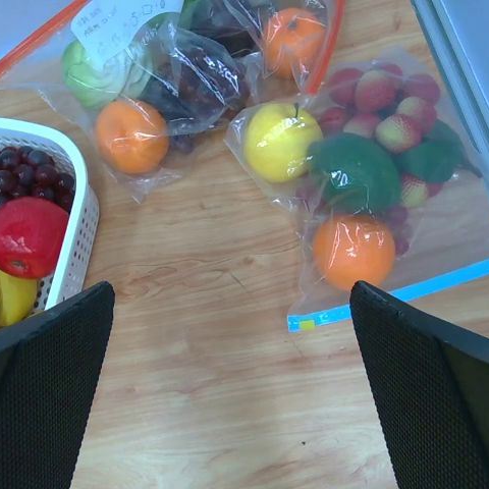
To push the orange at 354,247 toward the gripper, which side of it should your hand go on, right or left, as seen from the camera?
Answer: right
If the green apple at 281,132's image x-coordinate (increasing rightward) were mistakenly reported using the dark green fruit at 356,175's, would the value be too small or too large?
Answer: too large
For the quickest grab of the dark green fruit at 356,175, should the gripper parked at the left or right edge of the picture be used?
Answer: right
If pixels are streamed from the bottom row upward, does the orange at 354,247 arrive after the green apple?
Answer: no
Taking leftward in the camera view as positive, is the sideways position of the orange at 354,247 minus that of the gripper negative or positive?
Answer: negative
